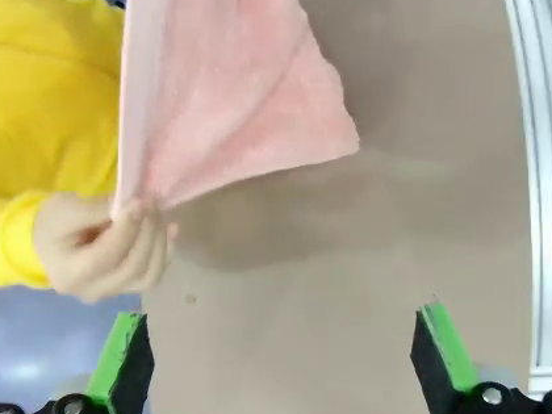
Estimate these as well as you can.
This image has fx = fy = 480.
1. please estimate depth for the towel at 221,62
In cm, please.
Estimated at 45.0 cm.
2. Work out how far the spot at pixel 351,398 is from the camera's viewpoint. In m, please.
The depth is 0.624 m.
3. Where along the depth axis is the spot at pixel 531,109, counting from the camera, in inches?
25.7 in, roughly.
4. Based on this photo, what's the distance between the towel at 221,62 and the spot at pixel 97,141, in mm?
The distance is about 378 mm.
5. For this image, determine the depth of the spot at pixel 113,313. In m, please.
1.947 m.
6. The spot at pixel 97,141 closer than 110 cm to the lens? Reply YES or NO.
YES
